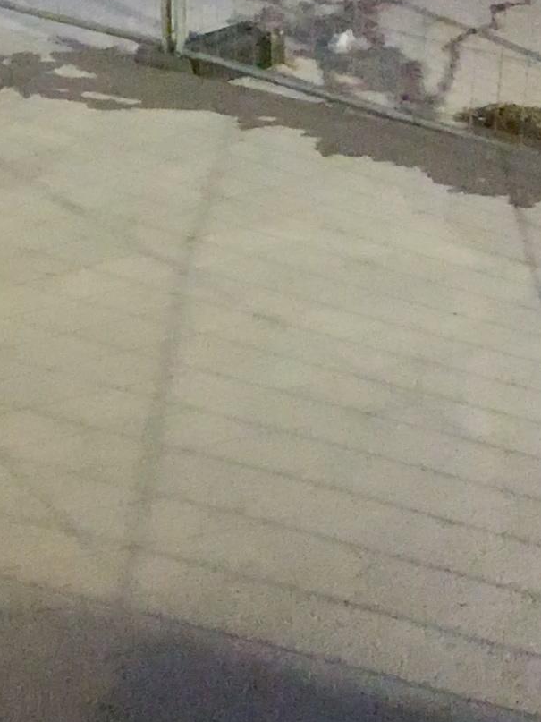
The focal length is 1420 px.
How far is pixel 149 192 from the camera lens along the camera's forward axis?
435 cm

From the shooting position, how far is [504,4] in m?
4.62

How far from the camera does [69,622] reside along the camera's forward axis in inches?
93.5

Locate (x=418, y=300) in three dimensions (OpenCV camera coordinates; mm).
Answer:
(370, -154, 3603)

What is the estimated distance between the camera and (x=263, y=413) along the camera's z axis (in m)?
3.05

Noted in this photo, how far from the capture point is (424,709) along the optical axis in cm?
218

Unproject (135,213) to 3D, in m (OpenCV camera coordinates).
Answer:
(-0.40, -0.44, 4.19)

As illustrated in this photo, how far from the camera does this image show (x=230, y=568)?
2523 mm

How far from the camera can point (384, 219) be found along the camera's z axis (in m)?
4.14

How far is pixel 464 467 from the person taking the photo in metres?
2.84

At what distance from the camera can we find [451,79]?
4.84 metres

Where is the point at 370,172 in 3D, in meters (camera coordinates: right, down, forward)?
(0.32, -0.60, 4.55)
